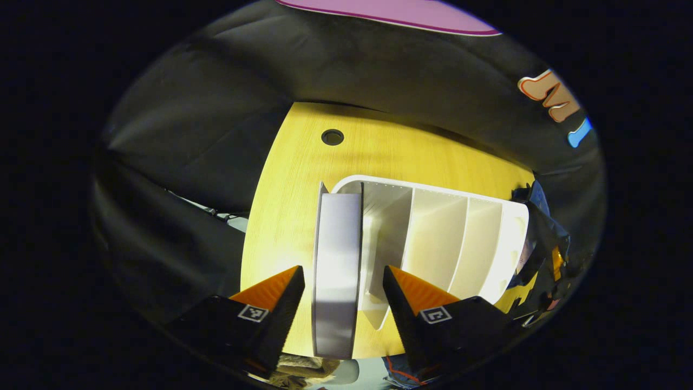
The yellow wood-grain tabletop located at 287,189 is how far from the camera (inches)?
about 13.3 inches

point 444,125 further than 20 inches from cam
no

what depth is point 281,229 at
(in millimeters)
about 312 millimeters

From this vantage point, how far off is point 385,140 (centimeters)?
about 41.4 centimeters

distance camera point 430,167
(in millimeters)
about 409 millimeters

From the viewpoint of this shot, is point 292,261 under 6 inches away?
no

